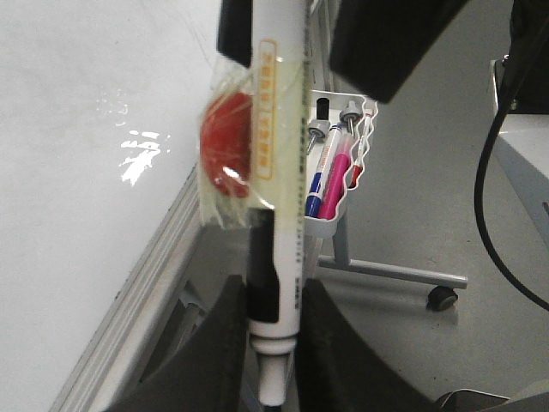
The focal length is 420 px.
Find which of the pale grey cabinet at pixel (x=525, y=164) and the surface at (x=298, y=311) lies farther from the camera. The pale grey cabinet at pixel (x=525, y=164).
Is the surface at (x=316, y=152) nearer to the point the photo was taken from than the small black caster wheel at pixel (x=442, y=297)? Yes.
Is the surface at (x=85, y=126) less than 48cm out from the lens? Yes.
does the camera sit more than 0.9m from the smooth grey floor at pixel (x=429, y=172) Yes.
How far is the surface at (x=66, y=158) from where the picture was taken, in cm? About 18.7cm.
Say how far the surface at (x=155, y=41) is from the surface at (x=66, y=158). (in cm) About 9.5cm.
